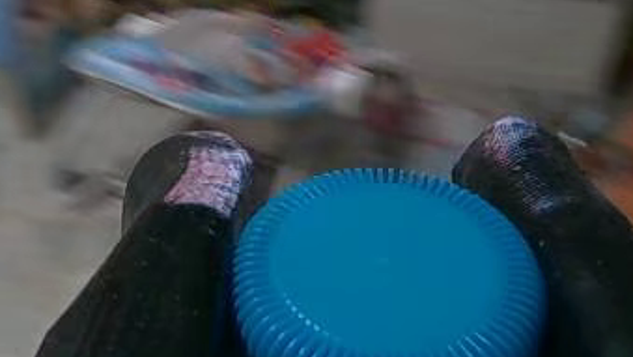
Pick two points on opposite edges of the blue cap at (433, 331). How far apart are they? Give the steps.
Physical span ~ 2.6 cm
Opposite edges: (238, 331), (540, 331)
Span in pixels = 540 - 238 = 302 px
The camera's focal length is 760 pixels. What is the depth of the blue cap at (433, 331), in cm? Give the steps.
Depth = focal length * physical span / span in pixels = 760 * 2.6 / 302 = 6.5 cm
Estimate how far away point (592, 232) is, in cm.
7.2
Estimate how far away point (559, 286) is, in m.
0.067
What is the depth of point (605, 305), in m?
0.063
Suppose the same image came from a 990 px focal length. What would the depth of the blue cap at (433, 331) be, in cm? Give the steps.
Depth = focal length * physical span / span in pixels = 990 * 2.6 / 302 = 8.5 cm
